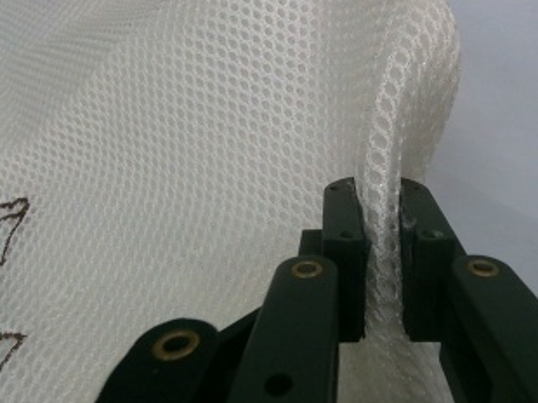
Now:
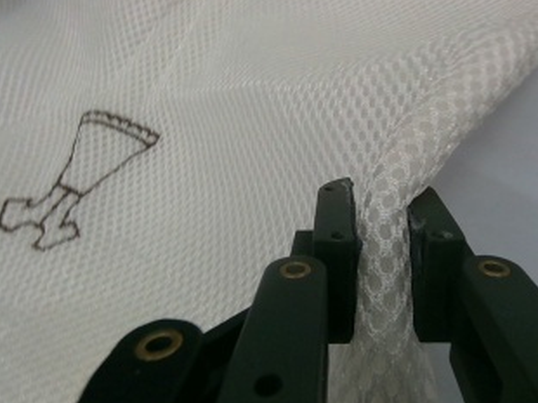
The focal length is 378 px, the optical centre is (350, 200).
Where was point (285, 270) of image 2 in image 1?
on the gripper
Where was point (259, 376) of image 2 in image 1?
on the gripper
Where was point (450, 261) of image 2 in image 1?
on the gripper
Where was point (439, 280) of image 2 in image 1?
on the gripper
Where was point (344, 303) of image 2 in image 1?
on the gripper
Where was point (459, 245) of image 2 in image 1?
on the gripper
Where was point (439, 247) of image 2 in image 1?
on the gripper
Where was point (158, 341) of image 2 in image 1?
on the gripper
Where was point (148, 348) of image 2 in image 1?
on the gripper
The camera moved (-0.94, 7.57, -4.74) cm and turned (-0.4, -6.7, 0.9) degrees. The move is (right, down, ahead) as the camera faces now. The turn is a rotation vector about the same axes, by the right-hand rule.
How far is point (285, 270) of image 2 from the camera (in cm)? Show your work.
Same point in image 1: it moves with the camera, so can't triangulate
Depth ≈ 7.4 cm
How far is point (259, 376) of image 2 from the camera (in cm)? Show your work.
Same point in image 1: it moves with the camera, so can't triangulate
Depth ≈ 5.0 cm
